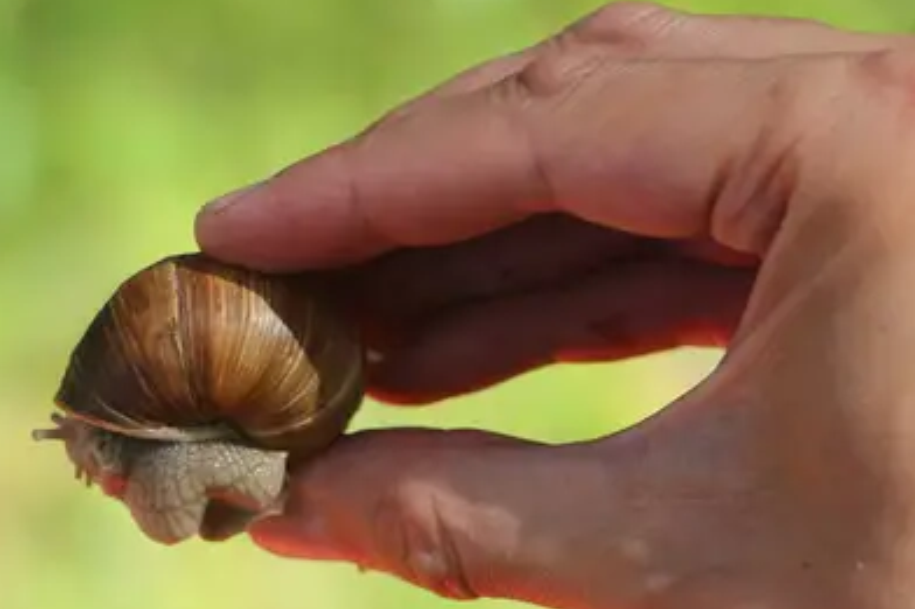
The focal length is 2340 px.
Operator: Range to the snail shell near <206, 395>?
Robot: 0.304 metres
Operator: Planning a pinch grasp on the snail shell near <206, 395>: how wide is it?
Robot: 0.040 metres
